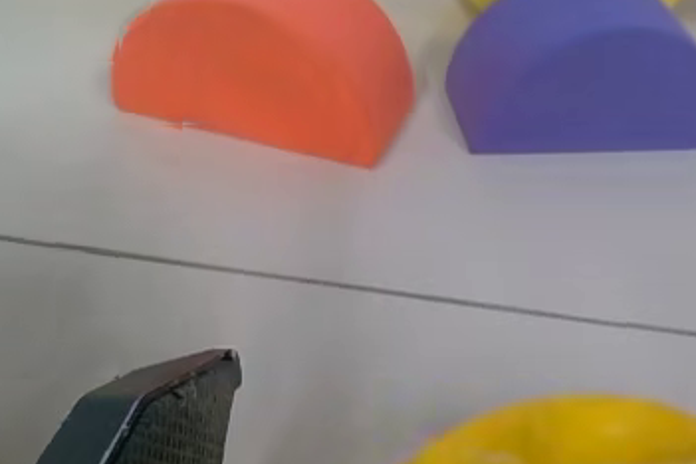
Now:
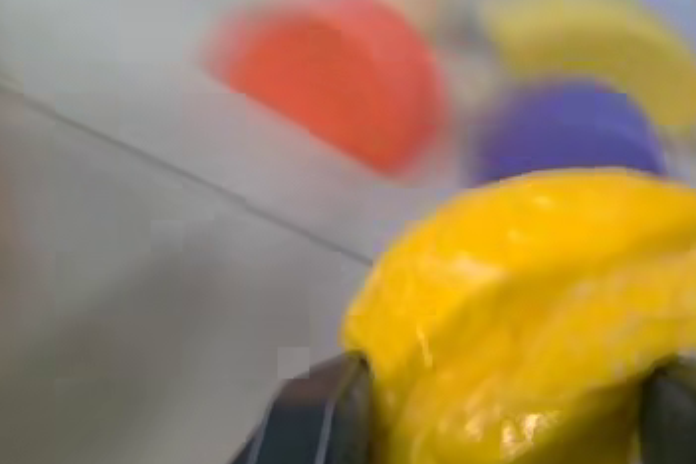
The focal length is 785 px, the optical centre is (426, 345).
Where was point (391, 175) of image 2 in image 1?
[370, 165]
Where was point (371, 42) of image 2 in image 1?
[295, 6]
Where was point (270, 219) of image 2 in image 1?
[239, 277]
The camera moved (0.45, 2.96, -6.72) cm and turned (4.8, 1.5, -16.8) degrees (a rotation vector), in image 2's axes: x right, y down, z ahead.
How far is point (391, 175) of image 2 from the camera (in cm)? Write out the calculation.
Same point in image 1: (370, 165)
Lens distortion: small
Without the rotation = (370, 165) rotated by (-4.8, -1.5, 16.8) degrees = (395, 221)
Parallax in y = 221 - 175 = 46 px
Pixels from centre = 221 - 345 = -124 px
Depth = (focal length * move down - pixels from centre * move ahead) / parallax = (785 * 2.96 - (-124) * (-6.72)) / 46 = (2323.6 - 833.28) / 46 = 1490.32 / 46 = 32.4 cm
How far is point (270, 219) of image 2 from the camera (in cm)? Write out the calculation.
Same point in image 1: (239, 277)
Lens distortion: small
Without the rotation = (239, 277) rotated by (-4.8, -1.5, 16.8) degrees = (237, 288)
Parallax in y = 288 - 219 = 69 px
Pixels from centre = 288 - 345 = -57 px
Depth = (focal length * move down - pixels from centre * move ahead) / parallax = (785 * 2.96 - (-57) * (-6.72)) / 69 = (2323.6 - 383.04) / 69 = 1940.56 / 69 = 28.1 cm
